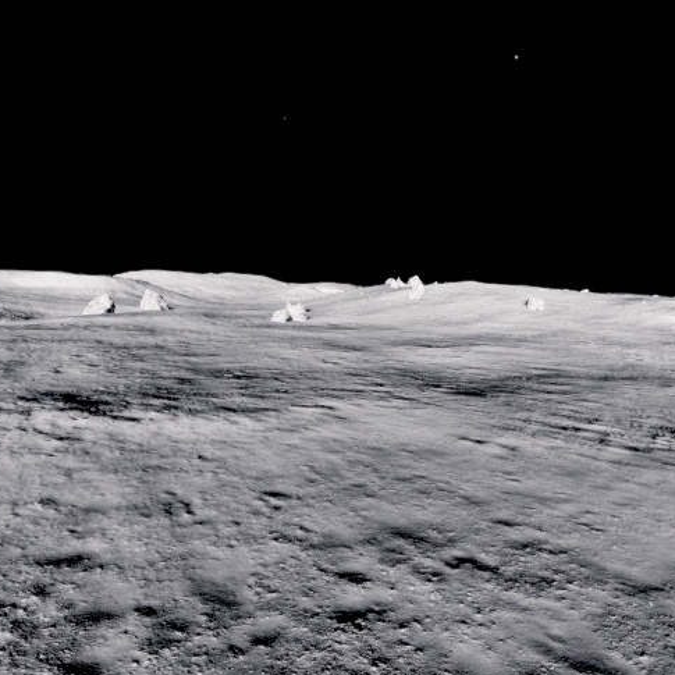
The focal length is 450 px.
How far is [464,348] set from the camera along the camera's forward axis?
154 feet

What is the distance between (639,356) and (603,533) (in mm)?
42466

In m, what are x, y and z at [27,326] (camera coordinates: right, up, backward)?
(-37.49, 0.97, -58.60)

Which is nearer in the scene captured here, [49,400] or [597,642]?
[597,642]

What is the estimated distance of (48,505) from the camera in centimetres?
1088

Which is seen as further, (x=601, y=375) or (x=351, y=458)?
(x=601, y=375)

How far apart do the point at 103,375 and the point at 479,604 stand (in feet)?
89.8

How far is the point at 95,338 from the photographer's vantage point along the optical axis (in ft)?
159

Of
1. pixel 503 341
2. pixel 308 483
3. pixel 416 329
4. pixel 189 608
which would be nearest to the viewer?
pixel 189 608

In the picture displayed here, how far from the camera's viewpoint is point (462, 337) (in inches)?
2258

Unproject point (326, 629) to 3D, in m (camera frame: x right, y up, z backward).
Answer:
(-0.16, -4.51, -6.56)

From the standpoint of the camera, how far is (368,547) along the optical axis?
8849mm

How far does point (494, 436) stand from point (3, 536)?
14810mm

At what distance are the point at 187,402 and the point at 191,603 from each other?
15.1 meters

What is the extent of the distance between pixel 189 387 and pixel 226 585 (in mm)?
18681

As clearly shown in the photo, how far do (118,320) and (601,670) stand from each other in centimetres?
7301

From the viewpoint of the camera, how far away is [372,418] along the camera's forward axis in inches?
757

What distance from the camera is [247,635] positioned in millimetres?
6504

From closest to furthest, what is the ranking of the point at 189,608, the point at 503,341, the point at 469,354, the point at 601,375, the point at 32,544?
the point at 189,608
the point at 32,544
the point at 601,375
the point at 469,354
the point at 503,341

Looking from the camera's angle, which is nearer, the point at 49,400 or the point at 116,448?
the point at 116,448

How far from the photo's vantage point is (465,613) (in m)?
6.83

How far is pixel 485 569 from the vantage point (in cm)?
799

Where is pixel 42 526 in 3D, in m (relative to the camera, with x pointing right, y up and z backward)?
(-6.25, -4.10, -9.89)
